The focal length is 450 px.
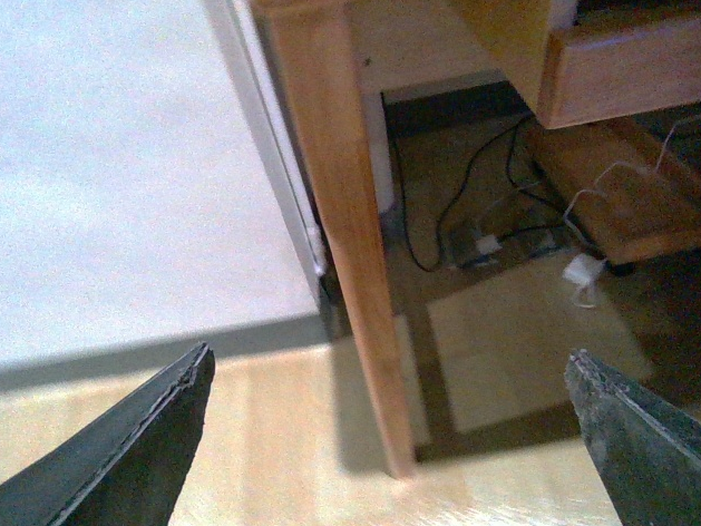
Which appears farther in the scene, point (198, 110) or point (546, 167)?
point (546, 167)

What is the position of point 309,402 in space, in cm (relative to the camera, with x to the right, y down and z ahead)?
(-8.0, 27.1, 85.6)

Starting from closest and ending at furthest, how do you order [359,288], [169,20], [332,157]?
1. [332,157]
2. [359,288]
3. [169,20]

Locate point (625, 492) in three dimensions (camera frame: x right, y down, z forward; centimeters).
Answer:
(5.2, 4.3, 8.2)

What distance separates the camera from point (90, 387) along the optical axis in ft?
3.150

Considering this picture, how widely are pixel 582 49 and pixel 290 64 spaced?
0.141m

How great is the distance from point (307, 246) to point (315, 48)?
60.2 cm

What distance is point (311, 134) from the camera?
0.836 ft

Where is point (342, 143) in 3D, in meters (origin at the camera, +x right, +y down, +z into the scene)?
(-0.005, -0.070, 0.261)

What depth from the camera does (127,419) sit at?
2.87 inches

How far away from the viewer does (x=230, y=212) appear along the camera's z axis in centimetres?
67.9

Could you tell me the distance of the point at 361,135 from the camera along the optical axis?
263mm

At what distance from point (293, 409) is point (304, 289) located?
23.6 centimetres

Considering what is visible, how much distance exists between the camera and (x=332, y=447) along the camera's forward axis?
788 mm

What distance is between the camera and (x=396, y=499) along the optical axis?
2.325 feet

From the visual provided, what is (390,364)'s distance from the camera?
0.455 metres

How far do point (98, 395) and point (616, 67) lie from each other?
3.492ft

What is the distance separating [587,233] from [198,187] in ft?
2.786

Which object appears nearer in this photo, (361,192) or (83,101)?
(361,192)

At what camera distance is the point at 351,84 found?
238mm

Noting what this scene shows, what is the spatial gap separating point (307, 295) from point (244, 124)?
0.357 metres

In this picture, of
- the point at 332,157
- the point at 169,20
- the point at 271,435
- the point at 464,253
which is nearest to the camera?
the point at 332,157

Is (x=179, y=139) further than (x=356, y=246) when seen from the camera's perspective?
Yes
